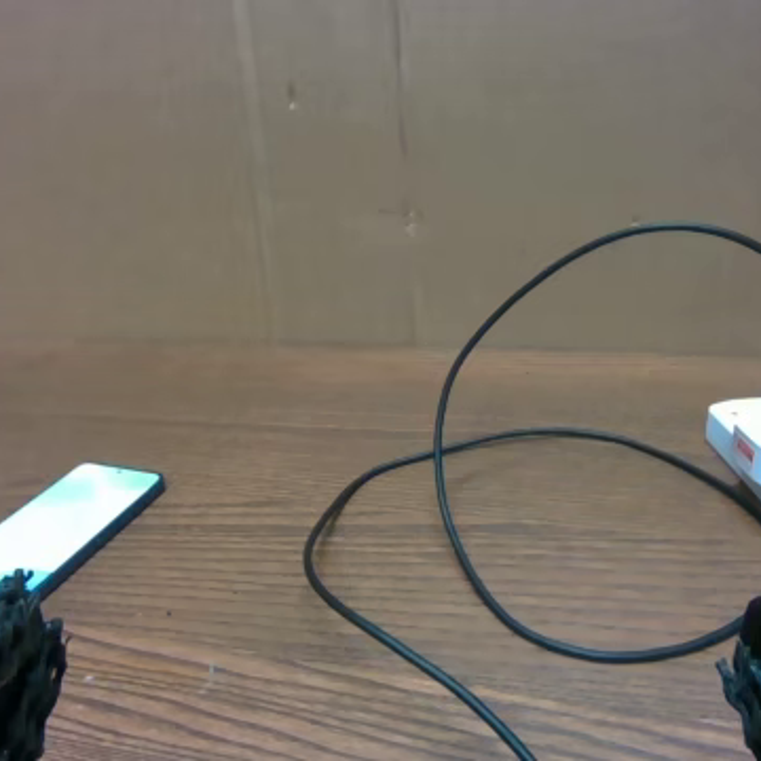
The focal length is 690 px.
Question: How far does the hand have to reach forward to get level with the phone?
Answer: The phone is 0.262 m ahead.

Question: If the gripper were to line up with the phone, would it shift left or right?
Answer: Left!

